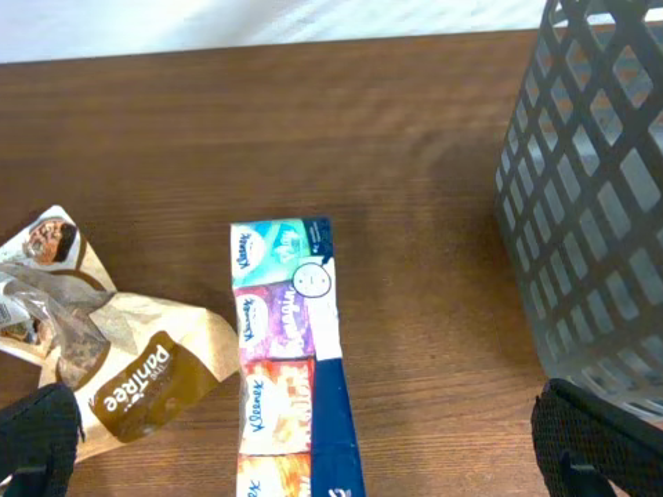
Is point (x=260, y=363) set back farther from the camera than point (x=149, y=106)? Nope.
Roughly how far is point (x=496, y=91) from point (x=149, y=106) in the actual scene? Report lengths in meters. Close to 0.369 metres.
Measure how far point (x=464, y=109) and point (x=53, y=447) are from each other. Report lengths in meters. It's about 0.464 metres.
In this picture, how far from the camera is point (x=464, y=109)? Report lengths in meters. That's 0.466 metres.
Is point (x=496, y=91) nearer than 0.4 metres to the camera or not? Nope.
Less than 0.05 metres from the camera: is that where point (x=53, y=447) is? Nope.
